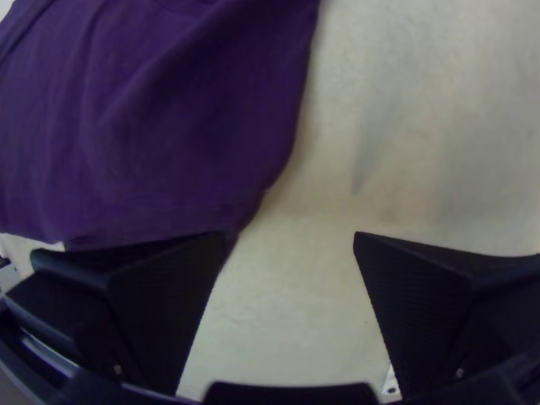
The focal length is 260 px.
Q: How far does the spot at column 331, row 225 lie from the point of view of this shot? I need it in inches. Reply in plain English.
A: The distance between the lens and the spot at column 331, row 225 is 5.2 in.
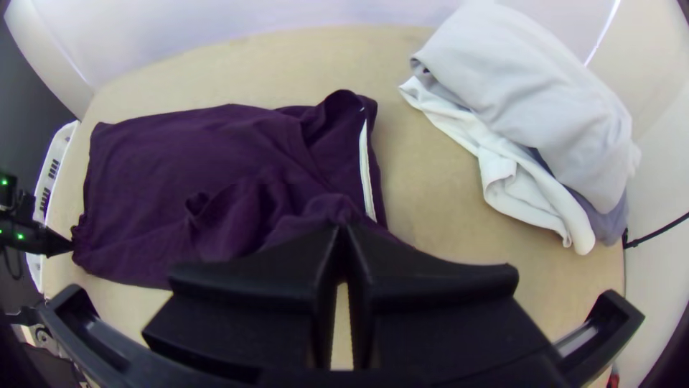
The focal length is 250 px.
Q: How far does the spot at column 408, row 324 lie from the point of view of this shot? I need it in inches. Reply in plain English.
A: The distance between the lens and the spot at column 408, row 324 is 1.4 in.
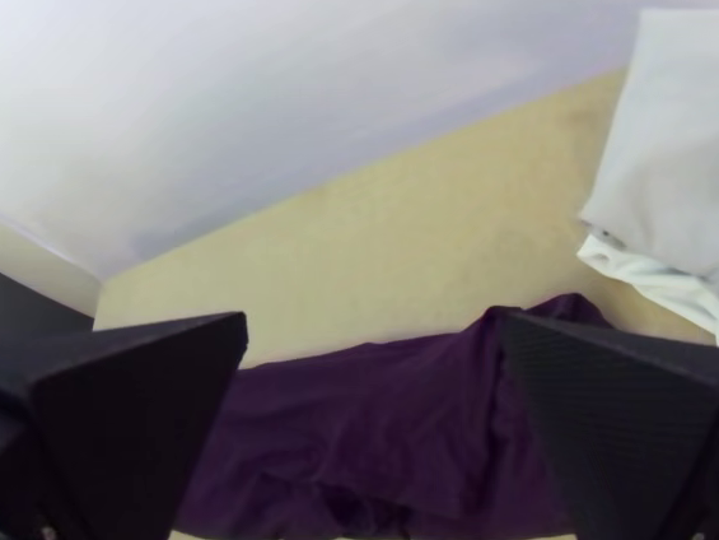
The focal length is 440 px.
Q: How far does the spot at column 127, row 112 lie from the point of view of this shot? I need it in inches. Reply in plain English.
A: The distance between the lens and the spot at column 127, row 112 is 22.2 in.
